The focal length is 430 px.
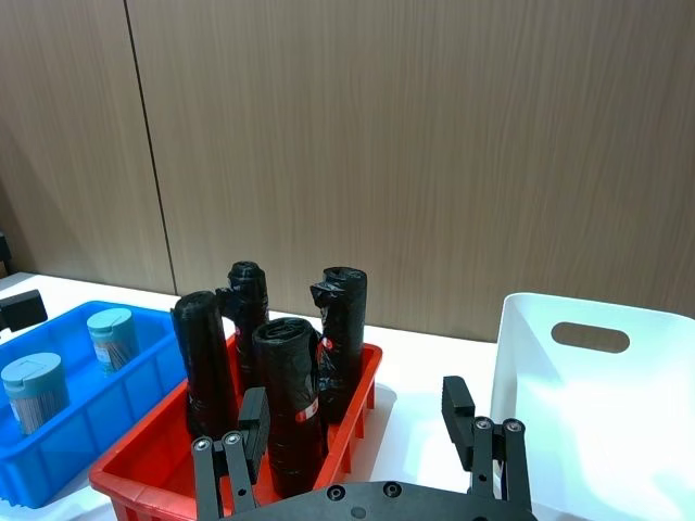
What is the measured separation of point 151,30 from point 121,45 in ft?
0.193

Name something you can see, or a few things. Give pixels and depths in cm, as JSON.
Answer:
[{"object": "cotton swabs", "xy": [32, 386], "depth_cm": 40.5}, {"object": "blue box", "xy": [66, 456], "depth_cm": 38.2}]

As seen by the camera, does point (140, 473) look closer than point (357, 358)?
Yes

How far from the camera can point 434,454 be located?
1.392 ft

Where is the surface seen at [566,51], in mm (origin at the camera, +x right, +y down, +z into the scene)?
(243, -232, 467)

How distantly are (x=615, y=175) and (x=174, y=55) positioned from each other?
604mm

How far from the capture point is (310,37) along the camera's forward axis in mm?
543

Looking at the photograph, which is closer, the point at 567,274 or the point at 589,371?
the point at 589,371

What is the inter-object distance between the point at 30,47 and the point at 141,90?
207 millimetres

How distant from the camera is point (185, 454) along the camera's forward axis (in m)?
0.413

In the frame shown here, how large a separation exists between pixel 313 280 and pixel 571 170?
0.385 m

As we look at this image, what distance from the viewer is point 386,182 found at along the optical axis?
0.580 meters

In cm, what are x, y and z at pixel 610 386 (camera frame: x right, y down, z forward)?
(30.5, 14.5, 48.7)

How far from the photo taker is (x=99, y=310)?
0.570m

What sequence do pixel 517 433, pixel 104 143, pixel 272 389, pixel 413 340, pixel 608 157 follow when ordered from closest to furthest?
1. pixel 517 433
2. pixel 272 389
3. pixel 608 157
4. pixel 413 340
5. pixel 104 143

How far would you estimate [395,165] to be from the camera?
0.568 meters

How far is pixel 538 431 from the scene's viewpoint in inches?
17.83

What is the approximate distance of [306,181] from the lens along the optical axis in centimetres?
61.4
